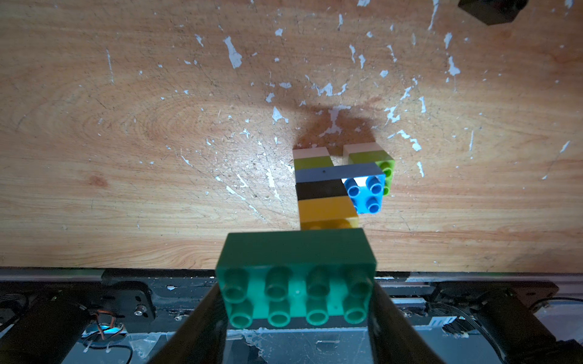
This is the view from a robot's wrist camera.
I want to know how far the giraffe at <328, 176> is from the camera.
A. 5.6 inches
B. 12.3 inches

A.

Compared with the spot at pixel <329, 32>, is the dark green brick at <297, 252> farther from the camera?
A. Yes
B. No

B.

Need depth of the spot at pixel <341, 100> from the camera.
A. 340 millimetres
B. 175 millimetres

B.

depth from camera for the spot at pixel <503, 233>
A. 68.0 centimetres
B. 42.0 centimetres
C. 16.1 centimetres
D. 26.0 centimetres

D.

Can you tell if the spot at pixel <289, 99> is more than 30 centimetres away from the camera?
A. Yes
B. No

B.

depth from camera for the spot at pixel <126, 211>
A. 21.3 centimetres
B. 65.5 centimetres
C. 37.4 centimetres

A.

